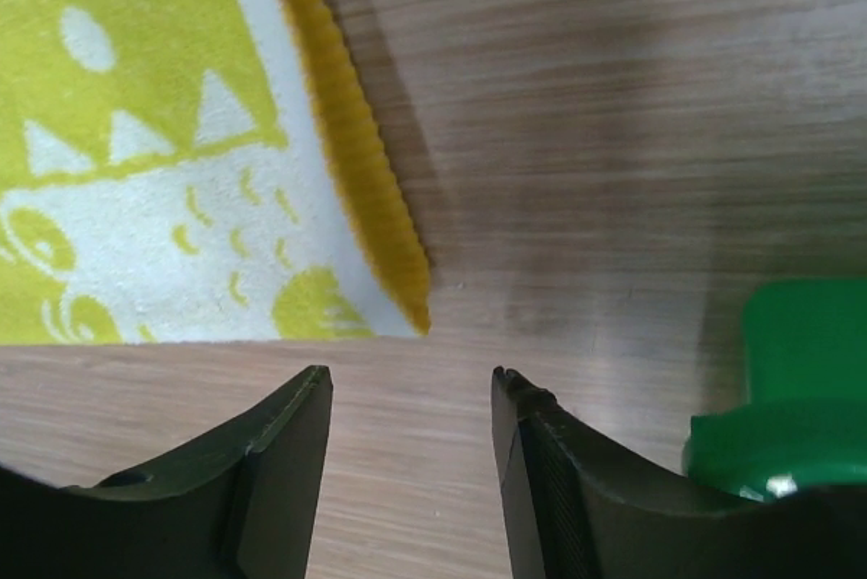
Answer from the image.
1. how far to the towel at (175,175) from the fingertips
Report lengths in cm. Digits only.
8.6
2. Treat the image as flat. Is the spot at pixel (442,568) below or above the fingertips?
below
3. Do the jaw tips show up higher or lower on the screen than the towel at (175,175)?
lower
